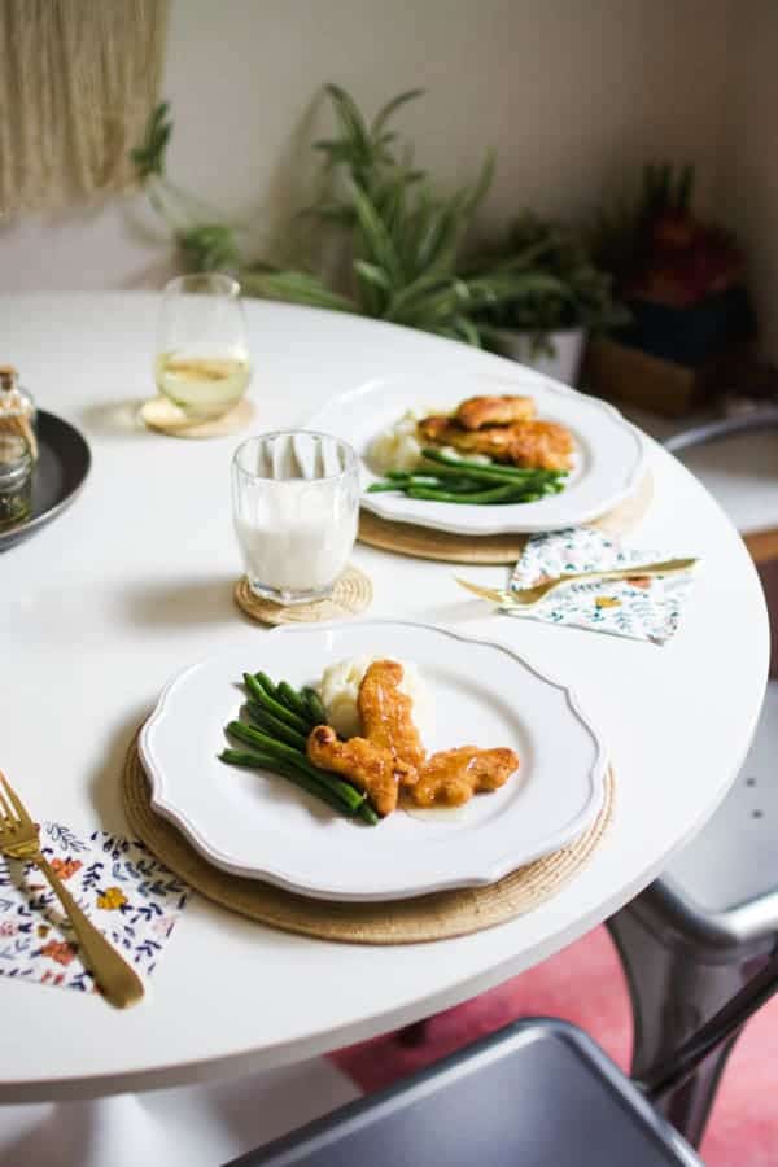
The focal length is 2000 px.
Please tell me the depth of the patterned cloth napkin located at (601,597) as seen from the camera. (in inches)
Depth: 55.6 inches.
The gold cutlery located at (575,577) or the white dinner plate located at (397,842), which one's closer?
Looks like the white dinner plate.
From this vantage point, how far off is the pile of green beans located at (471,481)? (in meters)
It's roughly 1.523 meters from the lens.
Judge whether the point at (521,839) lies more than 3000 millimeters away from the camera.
No.
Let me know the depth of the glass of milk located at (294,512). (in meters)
1.360 meters from the camera.
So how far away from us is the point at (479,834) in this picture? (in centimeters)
The camera is 115.4 centimeters from the point at (479,834).
